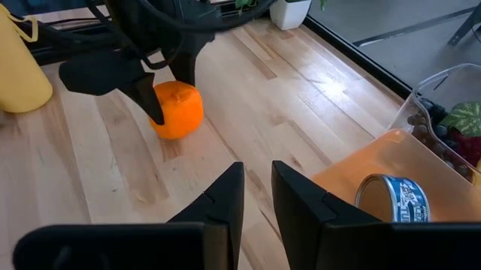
Measured from the fingertips, the fruit at (x=179, y=97) is 21 centimetres away.
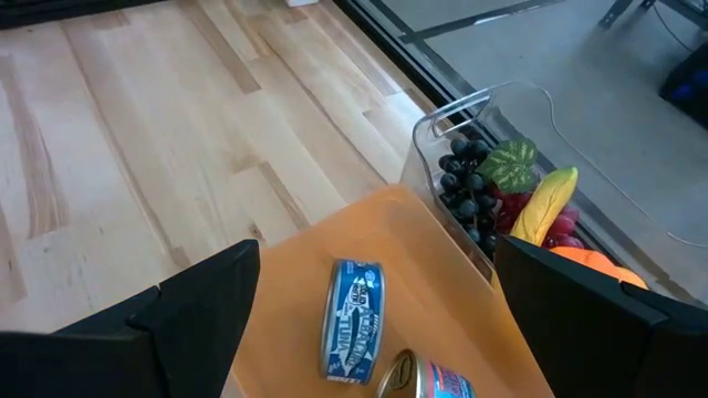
Measured from the fingertips, the orange tray at (x=448, y=321) is 24 centimetres away.
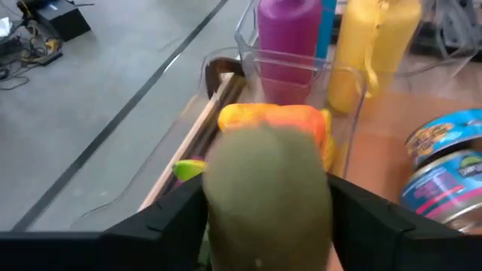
Measured from the fingertips, the can at (x=446, y=135) is 20 centimetres away.
